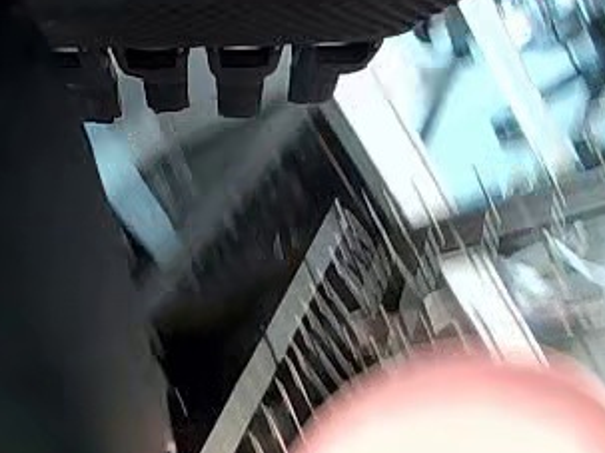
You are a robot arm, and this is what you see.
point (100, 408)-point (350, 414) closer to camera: Point (100, 408).
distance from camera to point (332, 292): 0.501 m.
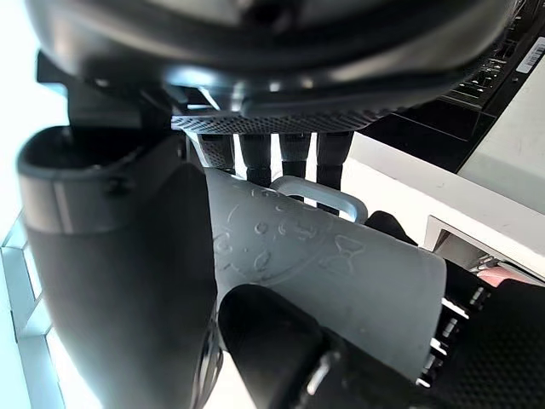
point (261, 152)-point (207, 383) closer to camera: Point (207, 383).
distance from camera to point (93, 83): 0.046 m.
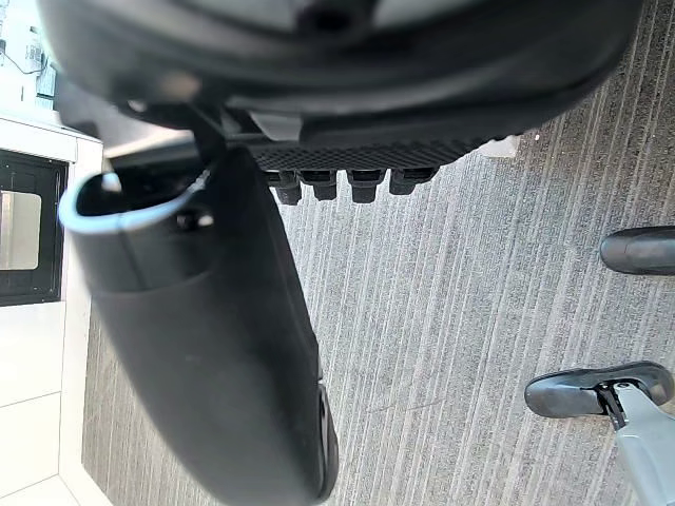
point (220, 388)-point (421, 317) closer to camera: Point (220, 388).
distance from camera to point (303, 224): 0.809 m.
